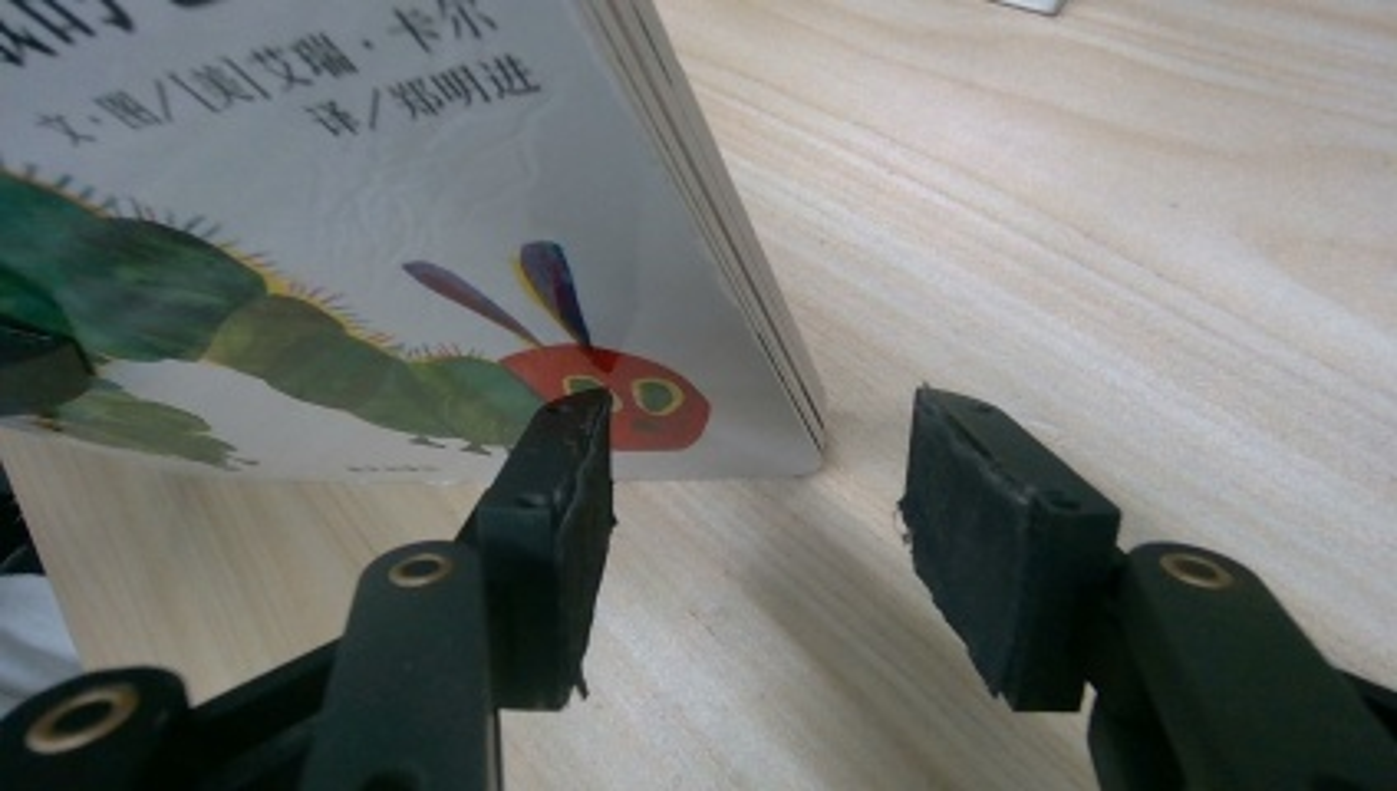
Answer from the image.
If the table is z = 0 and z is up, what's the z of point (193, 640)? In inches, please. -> 0.0 in
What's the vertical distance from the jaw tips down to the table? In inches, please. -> 1.3 in
